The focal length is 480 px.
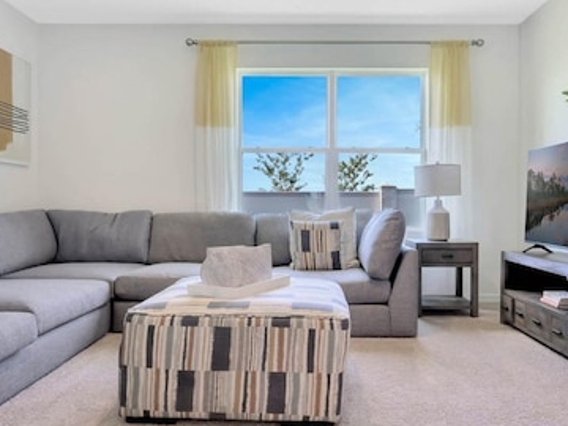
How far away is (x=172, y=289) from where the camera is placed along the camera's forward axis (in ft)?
7.62

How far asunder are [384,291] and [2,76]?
3268 millimetres

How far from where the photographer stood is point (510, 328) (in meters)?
3.31

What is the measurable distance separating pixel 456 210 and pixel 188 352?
9.56 feet

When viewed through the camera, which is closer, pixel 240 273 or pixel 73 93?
pixel 240 273

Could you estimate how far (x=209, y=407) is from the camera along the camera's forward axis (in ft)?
6.13

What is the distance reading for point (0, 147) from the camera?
3.66m

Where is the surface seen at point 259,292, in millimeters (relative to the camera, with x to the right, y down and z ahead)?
(-112, 366, 2205)

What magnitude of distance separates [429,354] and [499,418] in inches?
33.6

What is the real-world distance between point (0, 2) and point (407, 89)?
3372 mm

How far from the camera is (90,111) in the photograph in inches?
166

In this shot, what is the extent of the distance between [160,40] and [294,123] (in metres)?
1.37

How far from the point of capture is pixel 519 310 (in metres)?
3.20

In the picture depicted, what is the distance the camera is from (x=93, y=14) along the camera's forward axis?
399cm

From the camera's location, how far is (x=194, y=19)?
4.06 meters

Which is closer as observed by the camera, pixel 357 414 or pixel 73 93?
pixel 357 414

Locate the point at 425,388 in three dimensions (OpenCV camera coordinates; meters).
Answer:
(0.67, 0.83, 2.27)

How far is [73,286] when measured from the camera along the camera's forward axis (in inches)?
111

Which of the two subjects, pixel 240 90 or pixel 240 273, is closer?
pixel 240 273

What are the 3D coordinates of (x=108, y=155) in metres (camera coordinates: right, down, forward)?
(-1.55, -0.51, 4.22)

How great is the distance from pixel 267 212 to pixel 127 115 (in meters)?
1.49
